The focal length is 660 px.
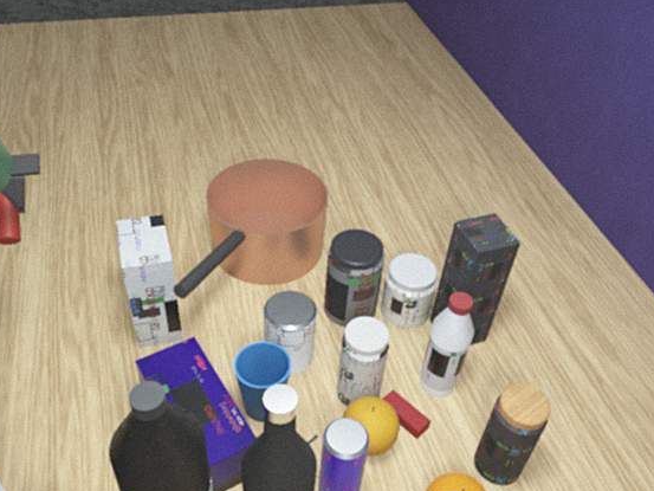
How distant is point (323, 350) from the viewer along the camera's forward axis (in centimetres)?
99.8

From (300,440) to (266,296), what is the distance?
0.461 m

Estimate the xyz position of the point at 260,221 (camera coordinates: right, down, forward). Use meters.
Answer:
(-0.121, -0.043, 1.203)

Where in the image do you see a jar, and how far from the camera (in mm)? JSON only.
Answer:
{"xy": [353, 276], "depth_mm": 950}

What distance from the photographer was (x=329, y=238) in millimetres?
1187

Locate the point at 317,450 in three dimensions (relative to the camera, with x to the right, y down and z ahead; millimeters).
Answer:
(-13, 273, 874)

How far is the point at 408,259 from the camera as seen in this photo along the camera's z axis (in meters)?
1.012

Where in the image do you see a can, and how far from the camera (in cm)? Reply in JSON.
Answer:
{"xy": [292, 327], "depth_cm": 88.7}

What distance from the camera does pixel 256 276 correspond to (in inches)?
42.43

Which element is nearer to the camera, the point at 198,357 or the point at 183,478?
the point at 183,478

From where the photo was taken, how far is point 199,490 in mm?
629

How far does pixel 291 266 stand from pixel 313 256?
49 millimetres

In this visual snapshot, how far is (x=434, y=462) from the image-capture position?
0.871 m

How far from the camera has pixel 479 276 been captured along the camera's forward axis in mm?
906

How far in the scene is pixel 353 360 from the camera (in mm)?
848

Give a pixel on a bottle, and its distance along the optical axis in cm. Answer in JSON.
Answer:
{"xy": [278, 475], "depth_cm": 61.7}

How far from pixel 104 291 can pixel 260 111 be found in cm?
60.3

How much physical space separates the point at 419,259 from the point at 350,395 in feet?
0.798
